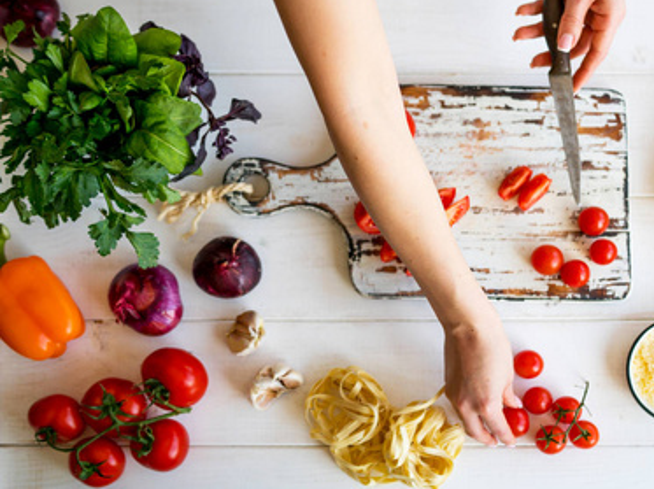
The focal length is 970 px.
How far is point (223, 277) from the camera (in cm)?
97.7
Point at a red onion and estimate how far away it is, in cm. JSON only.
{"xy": [146, 298], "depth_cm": 97.7}
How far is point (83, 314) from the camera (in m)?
1.017
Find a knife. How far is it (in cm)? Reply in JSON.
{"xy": [561, 79], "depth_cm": 91.6}
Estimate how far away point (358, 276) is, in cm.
100.3
